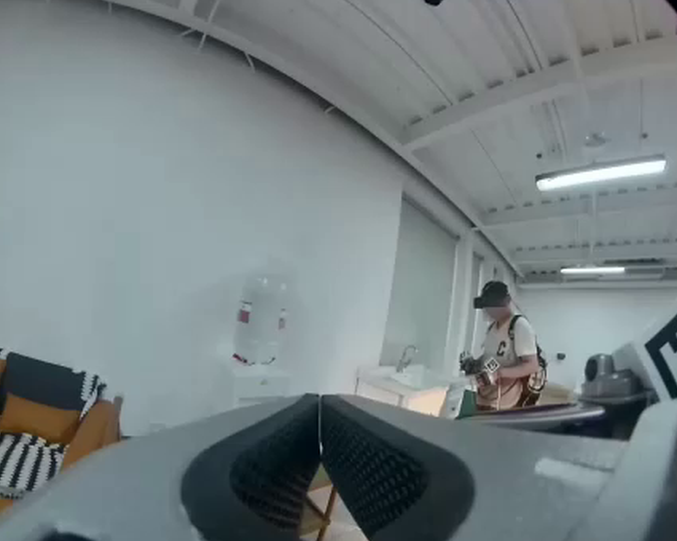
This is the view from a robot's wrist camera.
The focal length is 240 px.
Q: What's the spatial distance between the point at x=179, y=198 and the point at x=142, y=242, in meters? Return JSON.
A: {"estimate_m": 0.302}
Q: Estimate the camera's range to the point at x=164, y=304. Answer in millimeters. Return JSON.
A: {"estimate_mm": 1023}
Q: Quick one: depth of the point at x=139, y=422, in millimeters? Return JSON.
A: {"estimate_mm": 866}
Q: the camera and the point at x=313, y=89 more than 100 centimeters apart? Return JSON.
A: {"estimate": true}
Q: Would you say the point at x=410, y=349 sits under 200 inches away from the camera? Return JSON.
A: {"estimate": true}
